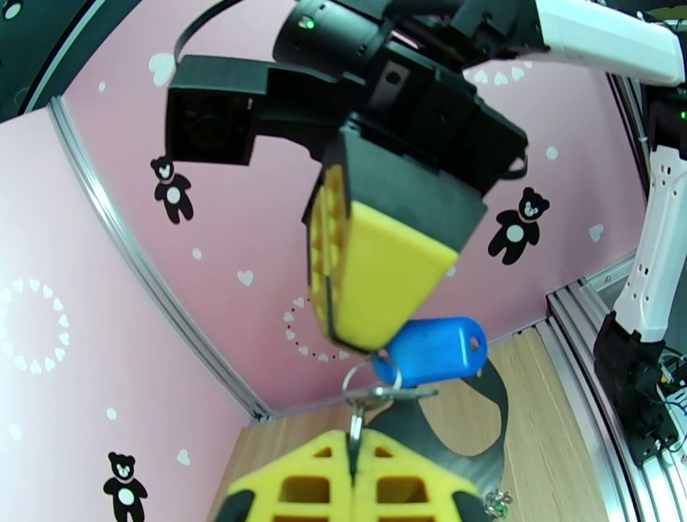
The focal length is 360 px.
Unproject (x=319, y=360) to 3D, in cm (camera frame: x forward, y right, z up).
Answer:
(76.6, -7.2, -19.7)

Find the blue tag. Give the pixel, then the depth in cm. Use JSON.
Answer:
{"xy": [434, 350], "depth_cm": 11.8}

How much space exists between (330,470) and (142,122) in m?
0.743

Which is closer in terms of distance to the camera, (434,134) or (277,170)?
(434,134)

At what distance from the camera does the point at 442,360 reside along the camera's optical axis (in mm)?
118

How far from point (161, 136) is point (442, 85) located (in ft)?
2.157

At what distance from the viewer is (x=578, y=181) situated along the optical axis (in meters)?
0.536

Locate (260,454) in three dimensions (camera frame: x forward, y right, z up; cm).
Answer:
(67.4, -19.5, -39.4)

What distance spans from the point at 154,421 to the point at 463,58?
752 mm

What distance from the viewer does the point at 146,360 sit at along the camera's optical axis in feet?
2.110

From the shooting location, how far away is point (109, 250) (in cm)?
66.2

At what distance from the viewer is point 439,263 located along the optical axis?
0.101 m

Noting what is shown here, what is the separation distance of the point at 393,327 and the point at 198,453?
740 mm

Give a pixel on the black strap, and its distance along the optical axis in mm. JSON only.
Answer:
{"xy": [468, 429], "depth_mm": 481}

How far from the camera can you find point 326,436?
0.083 metres

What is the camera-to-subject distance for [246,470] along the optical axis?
2.115 ft

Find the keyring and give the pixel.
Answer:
[356, 378]

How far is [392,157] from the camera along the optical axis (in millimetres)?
116

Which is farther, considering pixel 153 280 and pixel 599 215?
pixel 153 280

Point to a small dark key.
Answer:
(395, 393)

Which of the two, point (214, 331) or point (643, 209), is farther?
point (214, 331)
